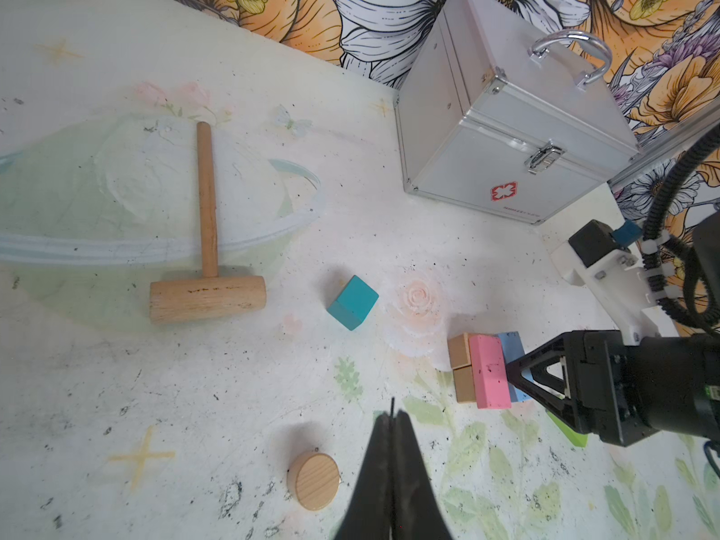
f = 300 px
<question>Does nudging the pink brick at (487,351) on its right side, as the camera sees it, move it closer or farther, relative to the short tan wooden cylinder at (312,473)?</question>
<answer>closer</answer>
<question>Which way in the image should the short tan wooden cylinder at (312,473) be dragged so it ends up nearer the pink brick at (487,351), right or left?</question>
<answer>right</answer>
